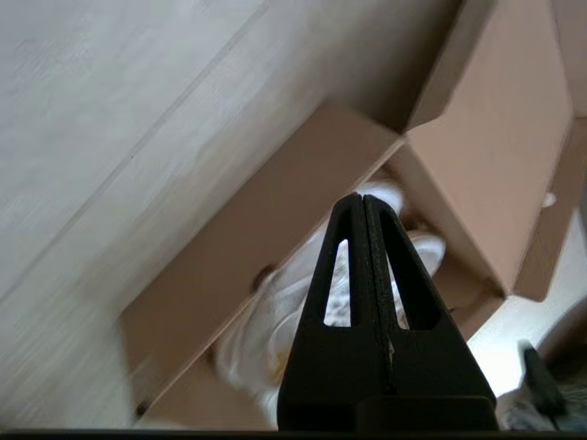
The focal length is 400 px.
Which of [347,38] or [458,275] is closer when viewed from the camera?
[347,38]

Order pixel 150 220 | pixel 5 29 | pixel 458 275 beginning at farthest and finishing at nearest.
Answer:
pixel 458 275 → pixel 150 220 → pixel 5 29

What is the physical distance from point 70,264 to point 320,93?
10.87 inches

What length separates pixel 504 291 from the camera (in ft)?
1.532

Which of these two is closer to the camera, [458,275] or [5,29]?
[5,29]

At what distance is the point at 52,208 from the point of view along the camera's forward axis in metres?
0.331

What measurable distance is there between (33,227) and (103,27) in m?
0.164

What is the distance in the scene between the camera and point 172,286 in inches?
15.18

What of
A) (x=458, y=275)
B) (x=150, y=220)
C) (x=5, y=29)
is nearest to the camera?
(x=5, y=29)

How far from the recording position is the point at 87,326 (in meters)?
0.405

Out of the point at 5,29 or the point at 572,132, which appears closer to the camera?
the point at 5,29

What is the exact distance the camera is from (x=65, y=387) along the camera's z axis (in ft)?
1.390

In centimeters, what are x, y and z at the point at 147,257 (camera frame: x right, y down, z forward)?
(-14.0, 3.6, 39.4)

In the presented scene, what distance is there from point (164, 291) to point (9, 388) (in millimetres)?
177

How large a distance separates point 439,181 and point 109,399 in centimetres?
41.7

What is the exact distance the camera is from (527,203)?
46.4 centimetres

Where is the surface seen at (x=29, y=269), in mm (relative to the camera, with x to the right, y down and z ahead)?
(-222, 42, 352)

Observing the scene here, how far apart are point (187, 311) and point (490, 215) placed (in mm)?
324

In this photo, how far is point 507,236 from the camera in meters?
0.446

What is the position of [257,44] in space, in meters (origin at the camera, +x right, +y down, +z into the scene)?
(-0.030, -0.149, 0.341)

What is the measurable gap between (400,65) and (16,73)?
0.325 m

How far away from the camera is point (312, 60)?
36.8cm

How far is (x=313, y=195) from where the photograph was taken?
12.76 inches
